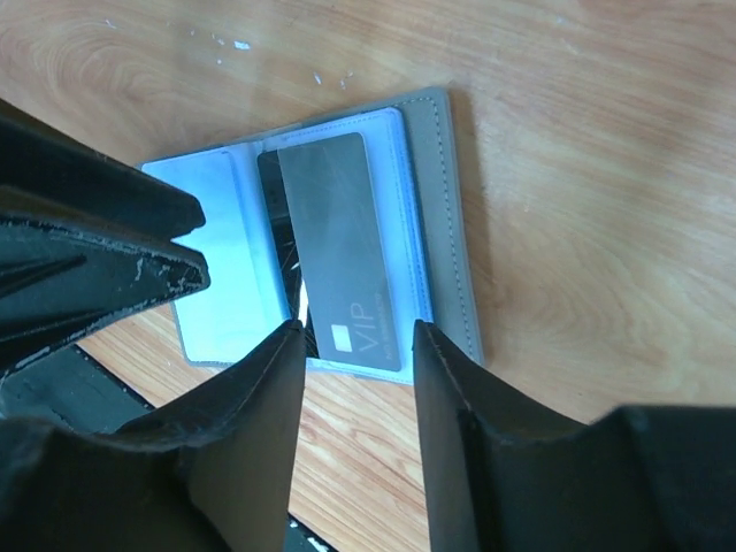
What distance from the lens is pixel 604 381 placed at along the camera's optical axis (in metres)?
0.163

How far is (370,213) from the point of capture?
0.557 ft

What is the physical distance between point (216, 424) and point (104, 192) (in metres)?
0.117

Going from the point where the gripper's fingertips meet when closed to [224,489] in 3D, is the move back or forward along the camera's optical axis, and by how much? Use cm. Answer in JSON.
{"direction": "back", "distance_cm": 8.7}

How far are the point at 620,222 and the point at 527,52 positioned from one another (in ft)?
0.189

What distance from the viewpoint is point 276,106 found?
19.2cm

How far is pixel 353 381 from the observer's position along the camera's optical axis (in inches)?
8.39

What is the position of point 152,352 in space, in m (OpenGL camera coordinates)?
(-0.123, -0.043, -0.278)

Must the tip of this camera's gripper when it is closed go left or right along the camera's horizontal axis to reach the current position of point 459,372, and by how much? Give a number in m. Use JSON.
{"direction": "right", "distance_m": 0.027}

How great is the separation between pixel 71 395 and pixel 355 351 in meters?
0.247

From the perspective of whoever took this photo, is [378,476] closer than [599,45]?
No

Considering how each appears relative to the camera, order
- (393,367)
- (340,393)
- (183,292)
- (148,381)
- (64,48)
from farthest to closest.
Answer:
1. (148,381)
2. (64,48)
3. (340,393)
4. (393,367)
5. (183,292)

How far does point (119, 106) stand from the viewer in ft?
0.769

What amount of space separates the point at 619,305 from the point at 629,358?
1.8 centimetres

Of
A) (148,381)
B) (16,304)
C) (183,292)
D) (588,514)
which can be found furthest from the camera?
(148,381)

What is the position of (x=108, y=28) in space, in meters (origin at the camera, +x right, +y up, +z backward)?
(-0.120, 0.115, -0.224)

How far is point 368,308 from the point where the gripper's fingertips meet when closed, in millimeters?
35

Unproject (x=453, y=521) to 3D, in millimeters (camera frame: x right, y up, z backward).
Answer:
(14, -40, -81)

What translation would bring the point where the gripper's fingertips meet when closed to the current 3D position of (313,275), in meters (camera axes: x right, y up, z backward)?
(-0.012, 0.017, -0.042)

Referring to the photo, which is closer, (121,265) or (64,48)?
(121,265)

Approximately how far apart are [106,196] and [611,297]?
0.539 feet

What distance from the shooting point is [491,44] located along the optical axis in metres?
0.150

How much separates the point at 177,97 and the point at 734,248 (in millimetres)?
213

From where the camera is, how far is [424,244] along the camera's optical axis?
170mm

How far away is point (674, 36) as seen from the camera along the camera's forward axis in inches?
5.06

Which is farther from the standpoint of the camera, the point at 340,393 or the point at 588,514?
the point at 340,393

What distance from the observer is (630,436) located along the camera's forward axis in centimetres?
3.4
